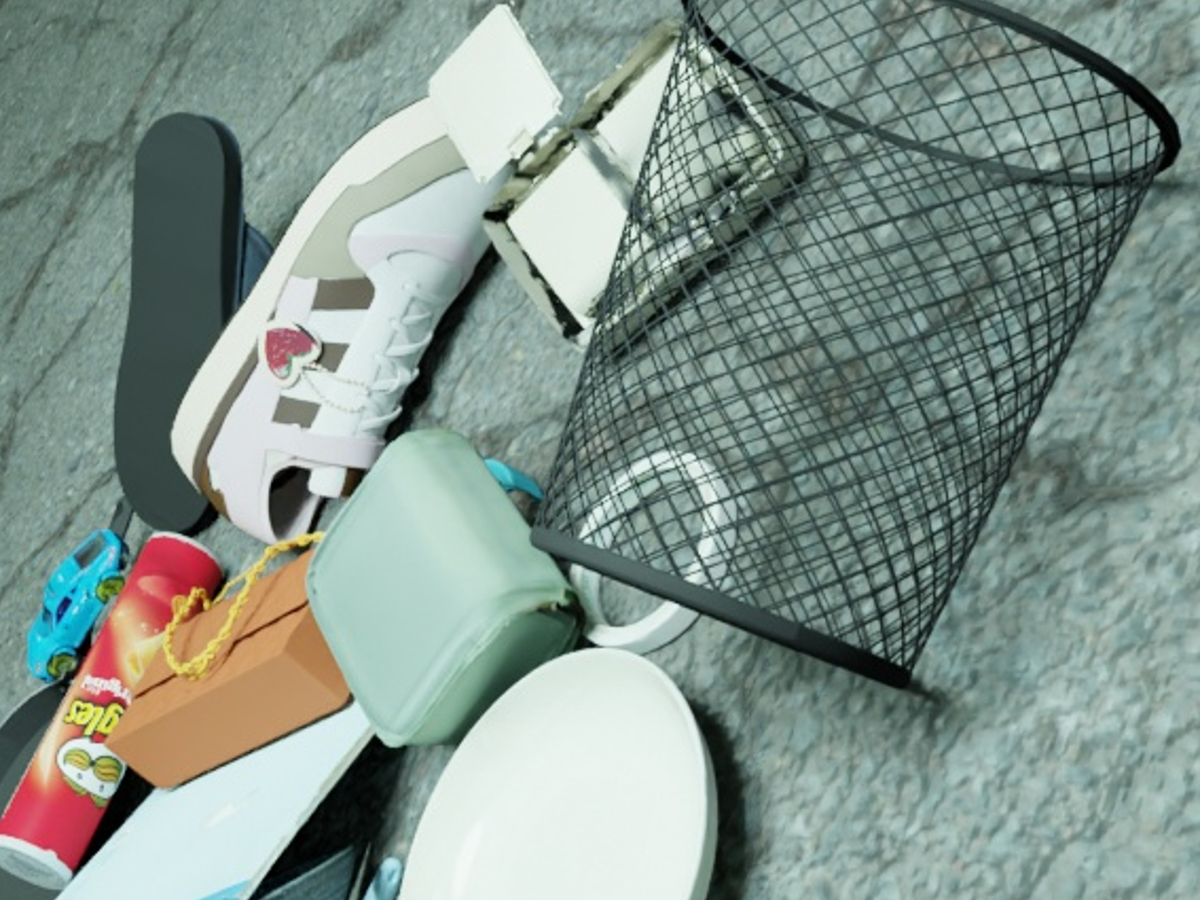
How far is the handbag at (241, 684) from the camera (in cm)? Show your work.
Edges: (107, 743), (323, 635)
Physical span ≈ 13.2 cm
Span in pixels = √((323 - 107)² + (743 - 635)²) = 241 px
Focal length ≈ 1940 px
Depth = focal length × physical span / span in pixels = 1940 × 13.2 / 241 = 106.3 cm
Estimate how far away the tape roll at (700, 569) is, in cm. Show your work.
Edges: (653, 452), (653, 651)
Physical span ≈ 8.7 cm
Span in pixels = 651 - 452 = 199 px
Depth = focal length × physical span / span in pixels = 1940 × 8.7 / 199 = 84.8 cm
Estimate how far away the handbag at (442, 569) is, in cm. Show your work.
Edges: (400, 435), (557, 657)
Physical span ≈ 12.4 cm
Span in pixels = √((557 - 400)² + (657 - 435)²) = 272 px
Depth = focal length × physical span / span in pixels = 1940 × 12.4 / 272 = 88.4 cm
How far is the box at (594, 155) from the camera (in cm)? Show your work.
Edges: (483, 18), (710, 266)
Physical span ≈ 16.3 cm
Span in pixels = √((710 - 483)² + (266 - 18)²) = 336 px
Depth = focal length × physical span / span in pixels = 1940 × 16.3 / 336 = 94.1 cm
